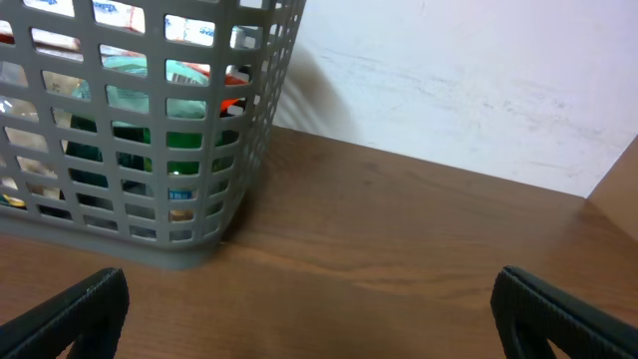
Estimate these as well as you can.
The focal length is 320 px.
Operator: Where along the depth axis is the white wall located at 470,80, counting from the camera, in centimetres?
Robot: 56.3 cm.
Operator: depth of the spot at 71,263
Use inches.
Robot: 10.9 in.
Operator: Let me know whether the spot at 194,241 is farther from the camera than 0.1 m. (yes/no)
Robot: Yes.
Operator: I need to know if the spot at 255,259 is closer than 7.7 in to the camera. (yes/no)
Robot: No.
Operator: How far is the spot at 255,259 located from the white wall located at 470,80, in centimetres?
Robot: 47.9 cm.
